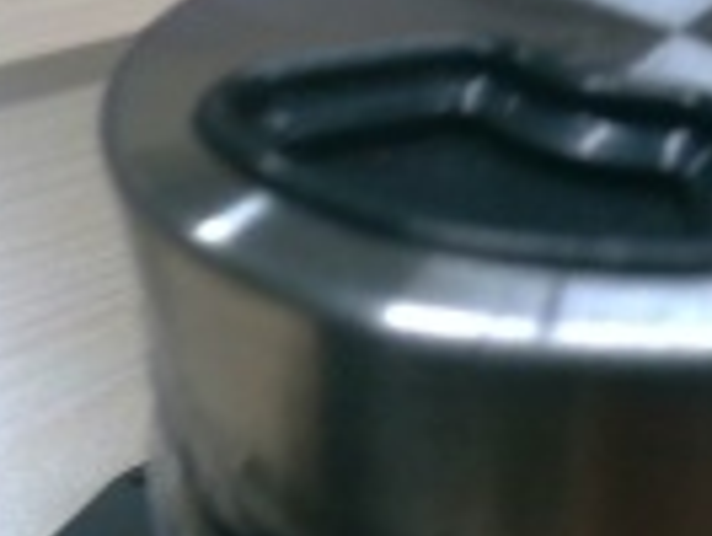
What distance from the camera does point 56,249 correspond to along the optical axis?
272 millimetres

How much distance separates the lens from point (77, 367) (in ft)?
0.771

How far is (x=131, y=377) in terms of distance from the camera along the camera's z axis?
232 mm

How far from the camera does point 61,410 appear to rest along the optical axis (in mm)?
224
